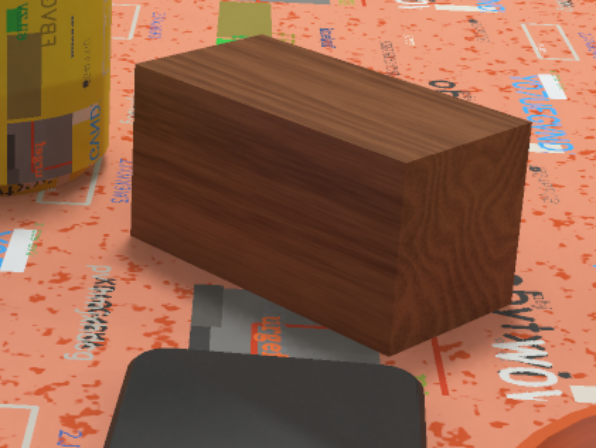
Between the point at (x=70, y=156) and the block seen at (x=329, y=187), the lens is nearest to the block seen at (x=329, y=187).
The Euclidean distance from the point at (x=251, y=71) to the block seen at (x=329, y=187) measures 2 in.
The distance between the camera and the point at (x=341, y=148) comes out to 16 in.
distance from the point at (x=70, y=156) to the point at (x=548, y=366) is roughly 6 in
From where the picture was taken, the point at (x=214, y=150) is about 18 in away.
